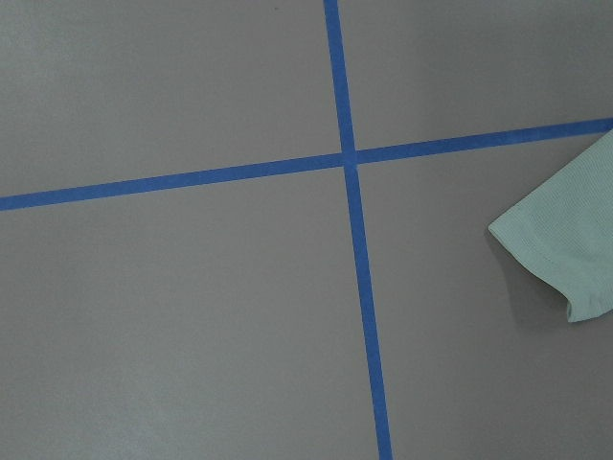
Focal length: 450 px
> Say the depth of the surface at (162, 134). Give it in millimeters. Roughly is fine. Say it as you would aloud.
three hundred twenty-seven millimetres
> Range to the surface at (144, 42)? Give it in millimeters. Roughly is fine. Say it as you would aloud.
three hundred twenty-three millimetres
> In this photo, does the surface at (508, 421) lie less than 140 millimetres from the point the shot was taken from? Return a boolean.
false
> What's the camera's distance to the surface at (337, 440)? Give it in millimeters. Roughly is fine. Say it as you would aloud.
three hundred thirty-nine millimetres
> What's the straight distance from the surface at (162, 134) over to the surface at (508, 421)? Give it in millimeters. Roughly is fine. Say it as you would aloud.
three hundred thirty-six millimetres
